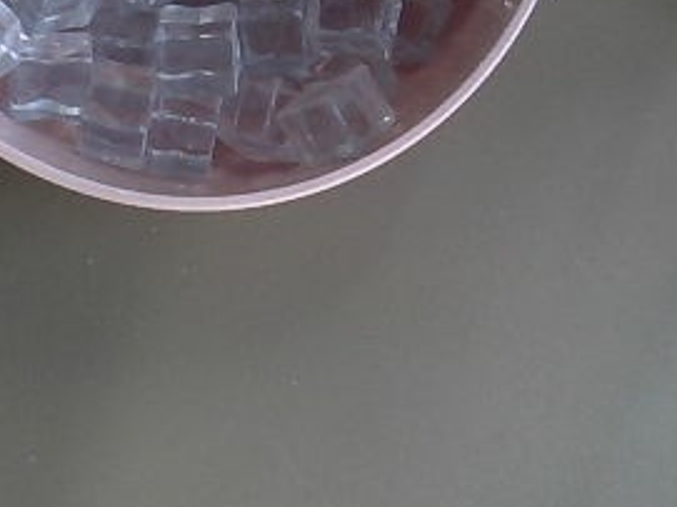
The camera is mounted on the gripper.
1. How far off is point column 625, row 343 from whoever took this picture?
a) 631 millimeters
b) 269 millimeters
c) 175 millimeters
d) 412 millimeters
d
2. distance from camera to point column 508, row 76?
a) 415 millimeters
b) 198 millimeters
a
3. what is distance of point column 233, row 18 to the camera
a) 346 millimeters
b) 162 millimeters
a
